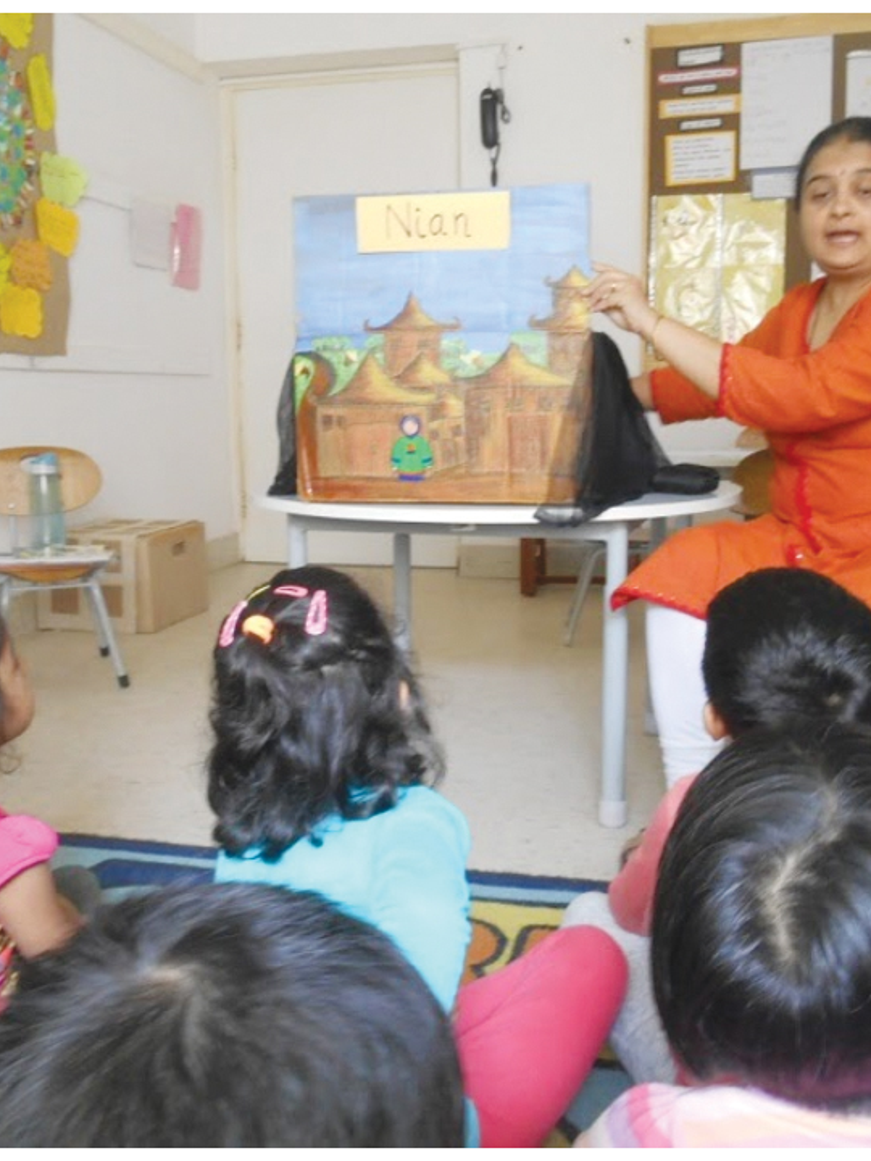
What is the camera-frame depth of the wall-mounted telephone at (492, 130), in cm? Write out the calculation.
Edges: (494, 85), (494, 187)
Real size across the line of sight ~ 40.0 cm
Size in the image = 187 - 85 = 102 px
Focal length ~ 1140 px
Distance = focal length * real size / size in the image = 1140 * 40.0 / 102 = 447.1 cm
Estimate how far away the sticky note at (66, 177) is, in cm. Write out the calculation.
Edges: (62, 155), (62, 207)
Real size across the line of sight ~ 17.2 cm
Size in the image = 207 - 155 = 52 px
Distance = focal length * real size / size in the image = 1140 * 17.2 / 52 = 377.1 cm
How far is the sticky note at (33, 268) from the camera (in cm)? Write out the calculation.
Edges: (31, 239), (32, 289)
Real size across the line of sight ~ 15.9 cm
Size in the image = sqrt((32 - 31)**2 + (289 - 239)**2) = 50 px
Distance = focal length * real size / size in the image = 1140 * 15.9 / 50 = 362.5 cm
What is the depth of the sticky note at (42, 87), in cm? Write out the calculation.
Edges: (35, 54), (46, 130)
Real size across the line of sight ~ 24.9 cm
Size in the image = sqrt((46 - 35)**2 + (130 - 54)**2) = 77 px
Distance = focal length * real size / size in the image = 1140 * 24.9 / 77 = 368.6 cm
